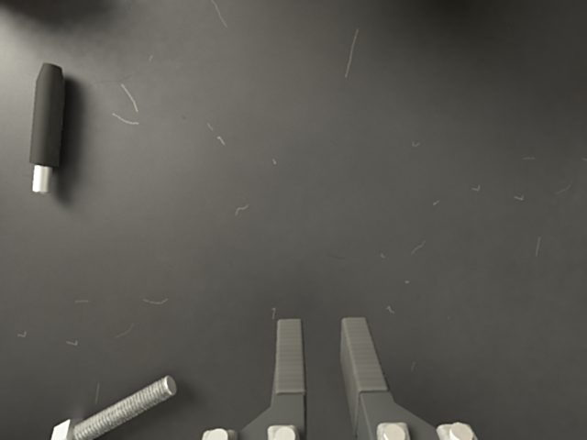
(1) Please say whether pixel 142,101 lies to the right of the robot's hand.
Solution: Nope
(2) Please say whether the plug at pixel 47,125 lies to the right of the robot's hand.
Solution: Nope
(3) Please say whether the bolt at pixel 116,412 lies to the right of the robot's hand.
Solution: Nope
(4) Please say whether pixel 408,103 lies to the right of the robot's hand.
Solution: Yep
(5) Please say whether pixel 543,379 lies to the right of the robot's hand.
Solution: Yep
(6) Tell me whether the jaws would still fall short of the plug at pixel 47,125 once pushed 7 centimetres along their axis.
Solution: Nope
